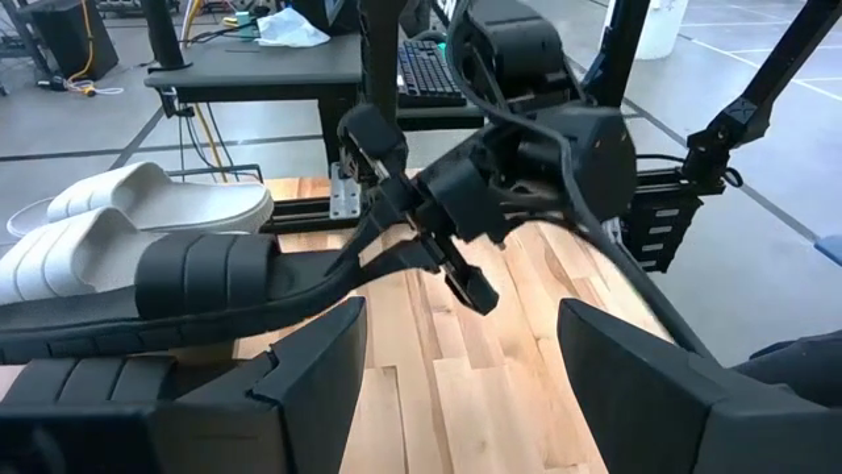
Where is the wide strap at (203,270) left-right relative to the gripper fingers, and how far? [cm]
16.8cm left, roughly.
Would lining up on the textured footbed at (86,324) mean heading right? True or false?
false
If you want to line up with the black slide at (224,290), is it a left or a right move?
Left, as far as I can tell.
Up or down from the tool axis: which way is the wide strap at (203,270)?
You'd move down.
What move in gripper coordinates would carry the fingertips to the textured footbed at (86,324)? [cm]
Move 25.2cm left, 10.3cm down and 16.4cm forward.
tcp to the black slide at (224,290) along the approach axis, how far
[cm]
Something like 17.5cm.
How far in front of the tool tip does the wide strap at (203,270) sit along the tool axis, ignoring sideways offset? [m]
Around 0.178m to go.
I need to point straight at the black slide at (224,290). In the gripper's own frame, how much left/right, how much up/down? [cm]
You'd move 15.4cm left and 8.1cm down.
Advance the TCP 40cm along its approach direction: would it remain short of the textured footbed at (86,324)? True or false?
false
